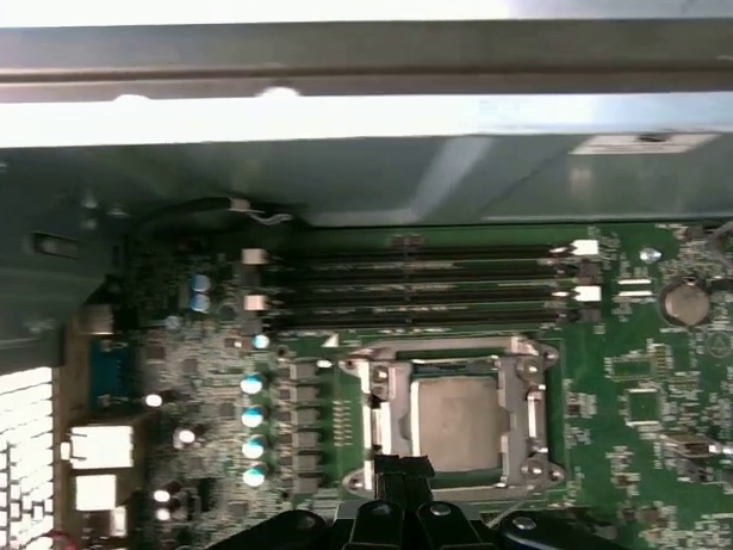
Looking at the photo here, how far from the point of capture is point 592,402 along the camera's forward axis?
0.223m

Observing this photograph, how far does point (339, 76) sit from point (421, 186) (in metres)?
0.093

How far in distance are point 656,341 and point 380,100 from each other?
0.697ft

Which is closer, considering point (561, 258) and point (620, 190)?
point (620, 190)

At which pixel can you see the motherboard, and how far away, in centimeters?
(651,379), 22.5 centimeters

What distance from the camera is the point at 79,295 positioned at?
0.536 feet

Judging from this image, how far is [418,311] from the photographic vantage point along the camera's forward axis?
0.221 meters

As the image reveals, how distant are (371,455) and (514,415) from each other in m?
0.068

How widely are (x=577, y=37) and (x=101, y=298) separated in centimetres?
20.0

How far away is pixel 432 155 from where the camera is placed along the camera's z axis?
131 mm

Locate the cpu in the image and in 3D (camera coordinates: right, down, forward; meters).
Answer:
(458, 425), at (0.041, 0.068, 0.212)

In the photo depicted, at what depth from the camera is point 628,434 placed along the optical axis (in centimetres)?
22.3

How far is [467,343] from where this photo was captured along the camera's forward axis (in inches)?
8.70

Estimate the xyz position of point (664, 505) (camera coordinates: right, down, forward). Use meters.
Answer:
(0.142, 0.110, 0.221)

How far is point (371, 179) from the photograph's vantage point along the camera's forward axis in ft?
0.529

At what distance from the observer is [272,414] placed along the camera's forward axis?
218mm

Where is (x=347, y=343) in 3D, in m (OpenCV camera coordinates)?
(-0.009, 0.032, 0.221)

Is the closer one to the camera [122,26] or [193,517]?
[122,26]

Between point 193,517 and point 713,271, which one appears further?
point 713,271
